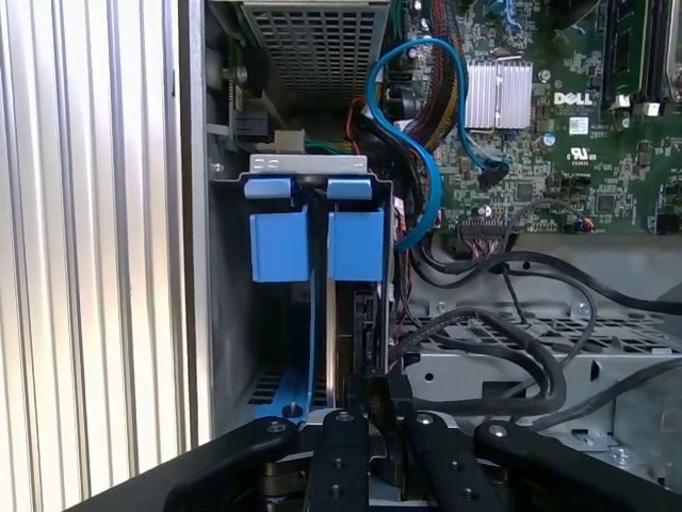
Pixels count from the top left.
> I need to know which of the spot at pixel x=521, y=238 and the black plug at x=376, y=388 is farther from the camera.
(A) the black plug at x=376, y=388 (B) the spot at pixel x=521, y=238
(B) the spot at pixel x=521, y=238
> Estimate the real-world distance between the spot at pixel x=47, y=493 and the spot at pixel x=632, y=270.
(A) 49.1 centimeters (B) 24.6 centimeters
(A) 49.1 centimeters
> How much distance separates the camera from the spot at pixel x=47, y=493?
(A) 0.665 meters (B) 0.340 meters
(B) 0.340 meters
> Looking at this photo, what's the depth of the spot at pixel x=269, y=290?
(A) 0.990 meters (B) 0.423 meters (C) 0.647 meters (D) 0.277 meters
(D) 0.277 meters
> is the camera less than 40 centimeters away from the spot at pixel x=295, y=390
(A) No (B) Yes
(B) Yes
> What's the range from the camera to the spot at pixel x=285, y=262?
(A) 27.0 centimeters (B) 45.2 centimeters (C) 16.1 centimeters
(C) 16.1 centimeters
